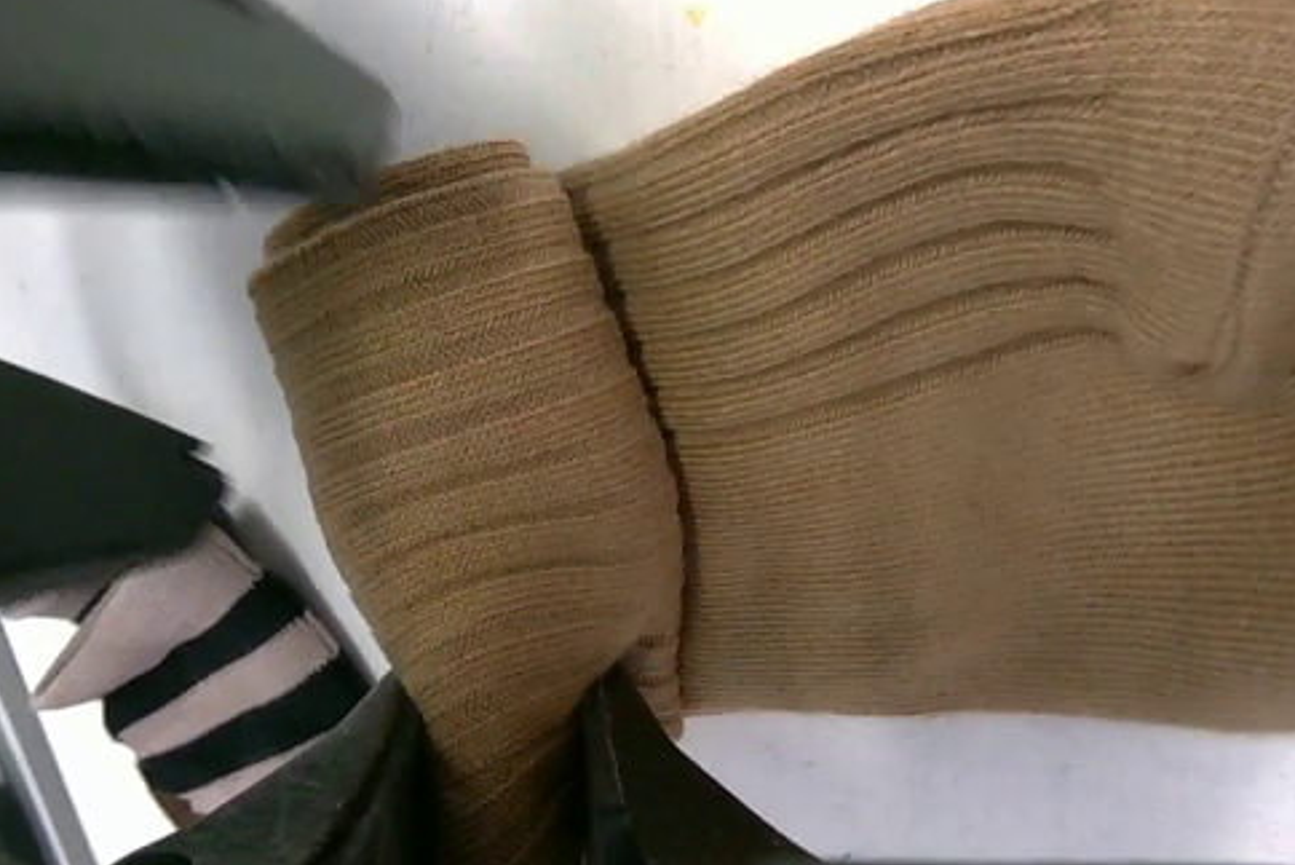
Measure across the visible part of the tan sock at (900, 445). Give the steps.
True size ≈ 7.5 cm
Edge pixels: (789, 69), (978, 709)
Size in the image = √((978 − 789)² + (709 − 69)²) = 667 px
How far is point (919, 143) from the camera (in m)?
0.10
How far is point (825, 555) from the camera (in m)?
0.12
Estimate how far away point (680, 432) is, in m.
0.12
